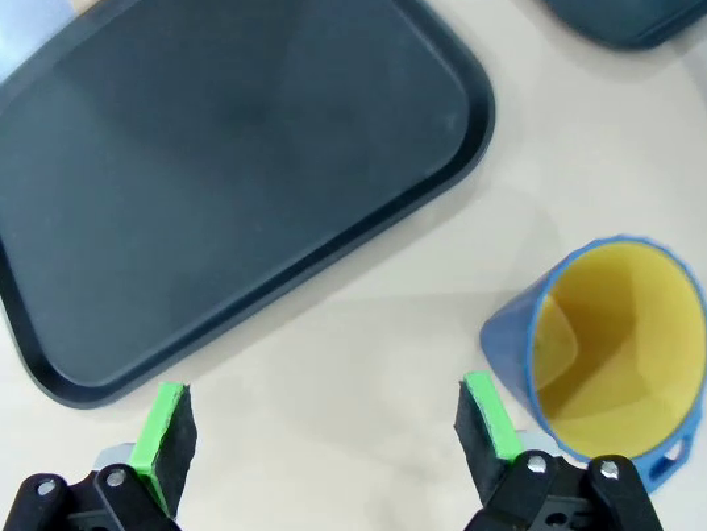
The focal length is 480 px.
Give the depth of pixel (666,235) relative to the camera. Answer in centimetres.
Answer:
Estimated at 25.7 cm.
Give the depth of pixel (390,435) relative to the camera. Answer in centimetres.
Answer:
Estimated at 25.6 cm.
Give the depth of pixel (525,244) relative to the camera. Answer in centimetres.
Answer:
Estimated at 26.3 cm.
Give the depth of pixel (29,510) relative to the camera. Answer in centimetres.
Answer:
Estimated at 7.3 cm.
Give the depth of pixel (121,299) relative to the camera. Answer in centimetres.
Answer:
Estimated at 26.9 cm.
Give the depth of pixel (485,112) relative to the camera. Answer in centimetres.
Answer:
Estimated at 25.9 cm.
